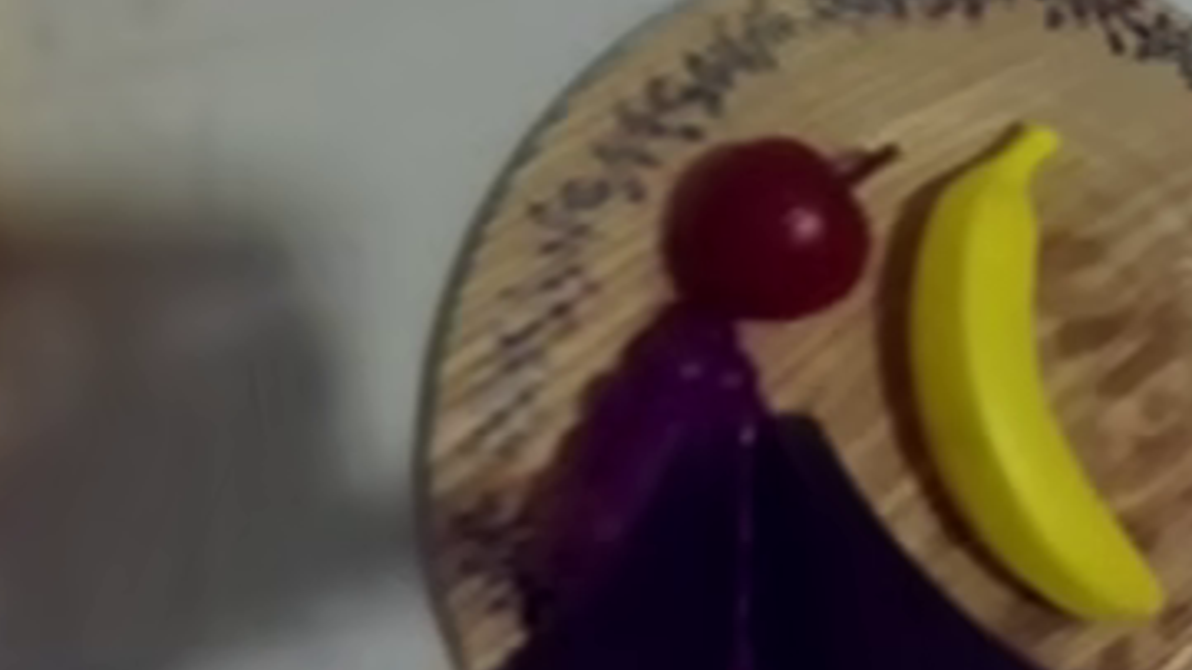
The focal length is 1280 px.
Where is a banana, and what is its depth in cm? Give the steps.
Position in the image: (1015, 480)
Endpoints: (965, 170), (1064, 608)
Span in the image = √((1064 - 965)² + (608 - 170)²) = 449 px
Actual span ≈ 13.5 cm
Distance = focal length · actual span / span in the image = 1280 · 13.5 / 449 = 38.5 cm
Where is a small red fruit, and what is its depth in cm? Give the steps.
Position in the image: (767, 235)
Endpoints: (668, 229), (870, 229)
Span in the image = 870 - 668 = 202 px
Actual span ≈ 5.6 cm
Distance = focal length · actual span / span in the image = 1280 · 5.6 / 202 = 35.5 cm
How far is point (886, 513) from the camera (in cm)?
37.3
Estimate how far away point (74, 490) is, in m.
0.33
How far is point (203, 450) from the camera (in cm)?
33.8
